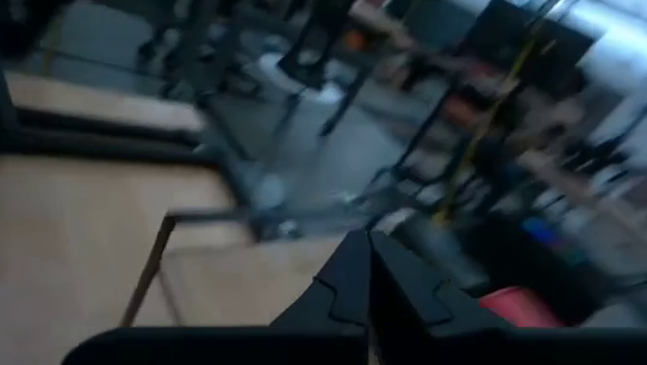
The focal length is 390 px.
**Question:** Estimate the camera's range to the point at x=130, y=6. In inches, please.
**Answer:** ~91.2 in

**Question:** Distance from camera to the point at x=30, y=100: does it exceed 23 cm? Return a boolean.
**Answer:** true

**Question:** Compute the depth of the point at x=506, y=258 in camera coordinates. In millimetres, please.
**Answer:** ~1788 mm

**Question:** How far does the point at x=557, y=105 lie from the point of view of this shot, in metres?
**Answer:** ~2.218 m

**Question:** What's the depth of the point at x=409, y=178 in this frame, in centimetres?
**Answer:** ~296.6 cm

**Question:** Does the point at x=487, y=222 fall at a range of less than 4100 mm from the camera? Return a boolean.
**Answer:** true

